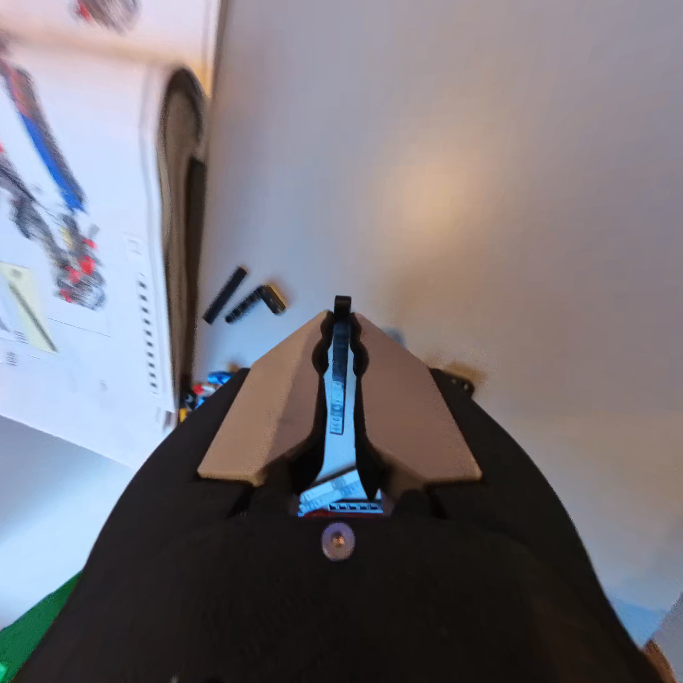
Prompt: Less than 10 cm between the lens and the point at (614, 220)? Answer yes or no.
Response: No.

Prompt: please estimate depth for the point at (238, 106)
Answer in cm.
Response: Approx. 17 cm.

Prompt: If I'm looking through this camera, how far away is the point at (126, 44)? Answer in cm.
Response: Approx. 17 cm.

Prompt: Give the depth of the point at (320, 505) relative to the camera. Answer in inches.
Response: Approx. 9 in.

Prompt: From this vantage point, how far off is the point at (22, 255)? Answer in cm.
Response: Approx. 19 cm.

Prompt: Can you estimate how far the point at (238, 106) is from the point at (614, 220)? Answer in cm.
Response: Approx. 22 cm.

